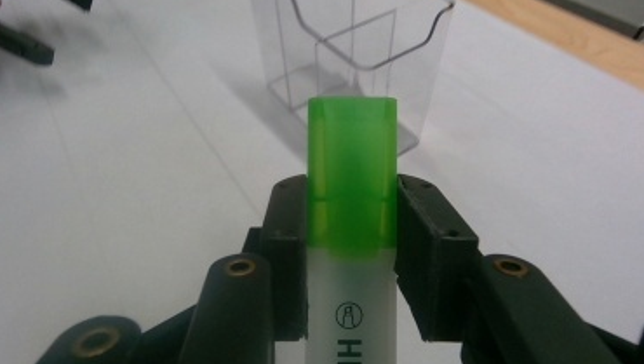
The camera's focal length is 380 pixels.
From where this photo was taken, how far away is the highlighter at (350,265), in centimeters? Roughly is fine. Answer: 9 cm
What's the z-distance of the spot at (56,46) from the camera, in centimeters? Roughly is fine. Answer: 37 cm
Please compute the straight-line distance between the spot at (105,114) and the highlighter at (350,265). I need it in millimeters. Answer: 291 mm
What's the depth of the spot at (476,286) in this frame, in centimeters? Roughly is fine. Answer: 7 cm
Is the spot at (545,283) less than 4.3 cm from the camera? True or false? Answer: False
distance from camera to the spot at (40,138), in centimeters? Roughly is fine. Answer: 29 cm
